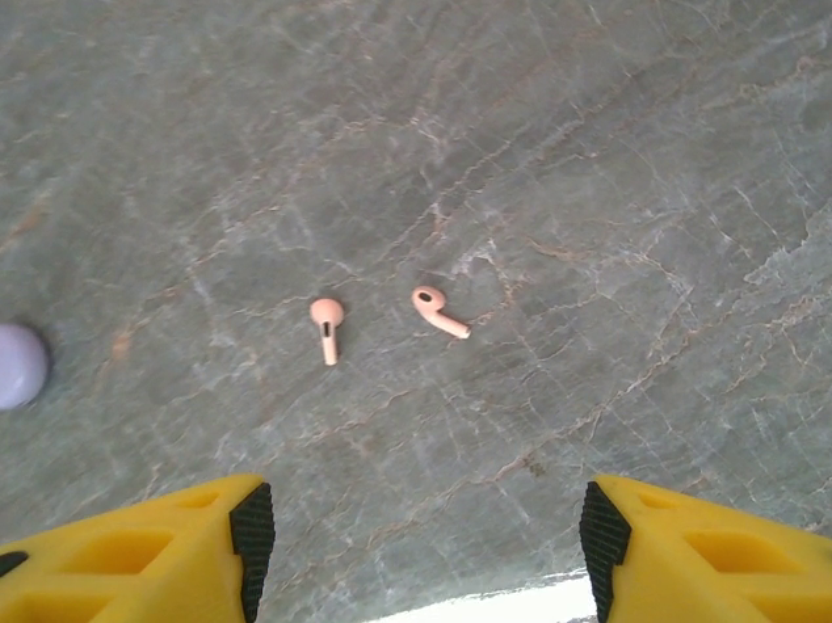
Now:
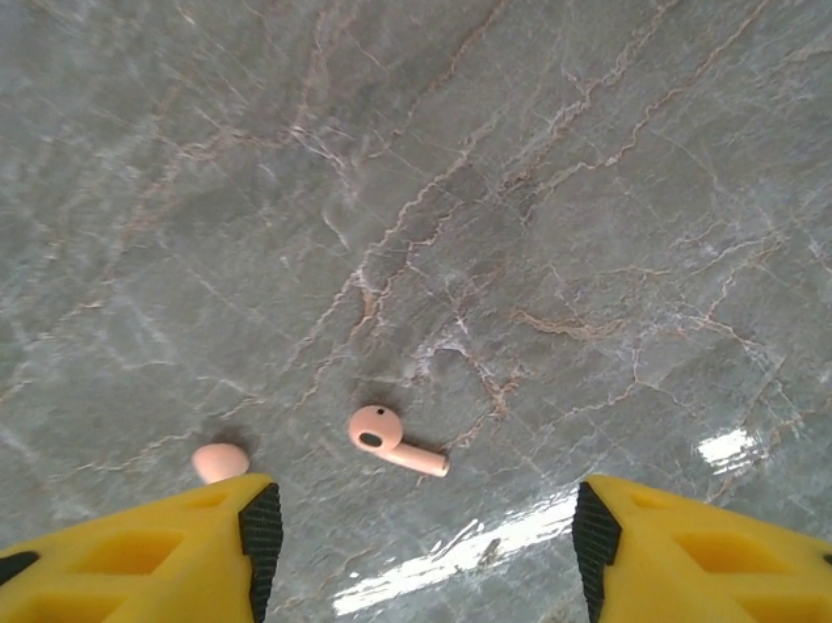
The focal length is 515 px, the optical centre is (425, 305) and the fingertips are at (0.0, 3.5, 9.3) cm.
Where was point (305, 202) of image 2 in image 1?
[411, 160]
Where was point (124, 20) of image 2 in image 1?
[332, 54]
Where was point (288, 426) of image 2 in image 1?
[372, 298]
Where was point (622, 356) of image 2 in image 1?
[589, 274]
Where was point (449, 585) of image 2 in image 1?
[456, 426]
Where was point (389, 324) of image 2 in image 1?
[448, 238]
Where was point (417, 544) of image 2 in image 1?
[441, 392]
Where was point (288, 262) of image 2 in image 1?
[394, 194]
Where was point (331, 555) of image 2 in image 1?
[382, 392]
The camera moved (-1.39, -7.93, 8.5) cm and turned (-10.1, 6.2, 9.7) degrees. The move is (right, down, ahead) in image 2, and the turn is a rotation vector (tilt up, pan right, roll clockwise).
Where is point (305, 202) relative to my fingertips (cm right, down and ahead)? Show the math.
Match in image 1: (411, 160)
Lens distortion: small
With the camera's turn undone = (411, 160) rotated by (10.1, -6.2, -9.7) degrees = (318, 64)
Parallax in y = 64 − 202 = -138 px
Pixels from centre = 64 − 305 = -241 px
Depth = (focal length × move down − pixels from centre × move ahead) / parallax = (515 × (-7.93) − (-241) × 8.5) / (-138) = (-4083.95 − (-2048.5)) / (-138) = -2035.45 / (-138) = 14.7 cm
Right of the camera = (x − centre x) × depth / focal length = (305 − 425) × 14.7 / 515 = -3.4 cm
Down from the camera = (y − centre y) × depth / focal length = (202 − 305) × 14.7 / 515 = -2.9 cm
Offset = (right, down, depth) − fingertips = (-3.4, -2.9, 14.7) − (0.0, 3.5, 9.3) = (-3.4, -6.4, 5.4) cm
Between the fingers? no
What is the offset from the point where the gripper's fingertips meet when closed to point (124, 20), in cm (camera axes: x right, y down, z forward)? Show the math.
Match in image 1: (332, 54)
Lens distortion: small
With the camera's turn undone = (332, 54) rotated by (10.1, -6.2, -9.7) degrees = (203, -53)
Parallax in x = 203 − 124 = 79 px
Pixels from centre = 203 − 425 = -222 px
Depth = (focal length × move right − pixels from centre × move ahead) / parallax = (515 × (-1.39) − (-222) × 8.5) / 79 = (-715.85 − (-1887)) / 79 = 1171.15 / 79 = 14.8 cm
Right of the camera ≈ -8.8 cm
Down from the camera ≈ -8.3 cm
Offset = (right, down, depth) − fingertips = (-8.8, -8.3, 14.8) − (0.0, 3.5, 9.3) = (-8.8, -11.8, 5.5) cm
Between the fingers? no
